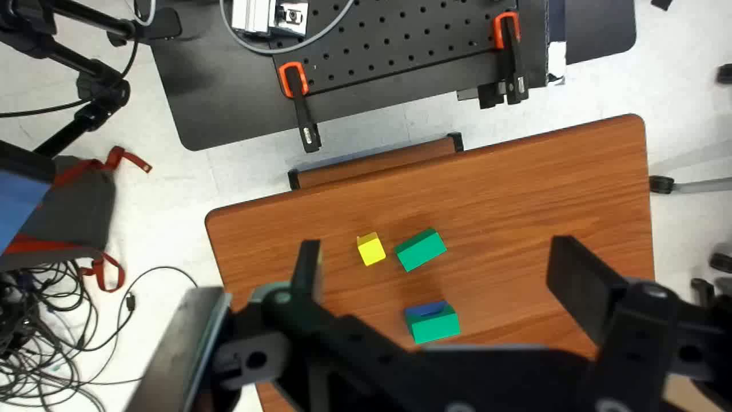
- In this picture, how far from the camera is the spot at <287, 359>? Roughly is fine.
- 11 cm.
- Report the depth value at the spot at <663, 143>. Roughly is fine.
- 135 cm.
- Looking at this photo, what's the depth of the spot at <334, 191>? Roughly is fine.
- 55 cm.
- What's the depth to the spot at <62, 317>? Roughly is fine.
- 138 cm.
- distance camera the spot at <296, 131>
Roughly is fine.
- 136 cm.
